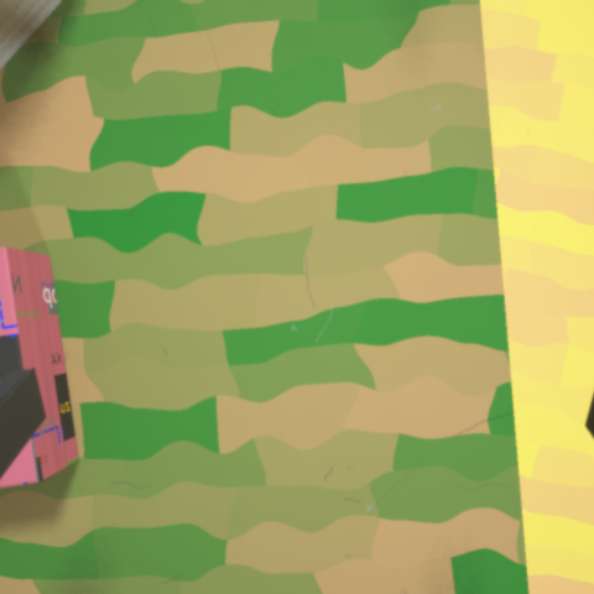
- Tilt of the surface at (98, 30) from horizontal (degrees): 0°
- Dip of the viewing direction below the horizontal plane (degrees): 86°
